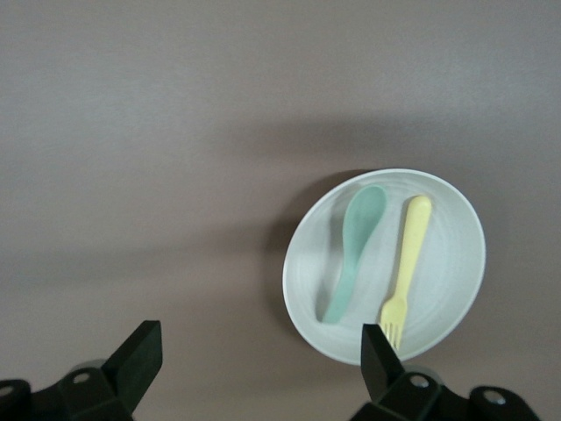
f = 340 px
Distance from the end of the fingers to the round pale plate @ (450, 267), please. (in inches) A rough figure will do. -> 10
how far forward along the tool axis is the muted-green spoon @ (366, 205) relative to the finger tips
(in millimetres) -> 148
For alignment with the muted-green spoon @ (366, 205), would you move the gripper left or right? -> right
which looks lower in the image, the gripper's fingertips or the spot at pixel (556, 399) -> the spot at pixel (556, 399)
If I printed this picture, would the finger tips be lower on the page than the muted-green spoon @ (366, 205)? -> yes
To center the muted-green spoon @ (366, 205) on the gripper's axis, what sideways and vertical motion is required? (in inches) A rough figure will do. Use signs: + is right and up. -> 3, 2
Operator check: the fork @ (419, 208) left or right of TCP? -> right
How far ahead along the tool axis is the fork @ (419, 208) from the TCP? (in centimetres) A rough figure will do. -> 16
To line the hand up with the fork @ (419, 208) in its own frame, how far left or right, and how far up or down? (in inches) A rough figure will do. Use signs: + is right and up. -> 5, 2
